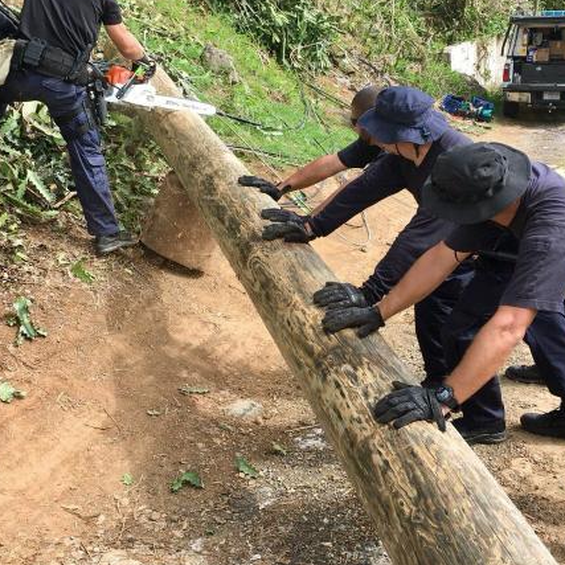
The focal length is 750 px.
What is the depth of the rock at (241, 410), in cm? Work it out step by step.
Endpoints: (224, 408), (262, 412)
True span: about 21.9 cm
Span in pixels = sqrt((262 - 224)^2 + (412 - 408)^2) = 38 px
Distance = focal length * true span / span in pixels = 750 * 21.9 / 38 = 432.2 cm
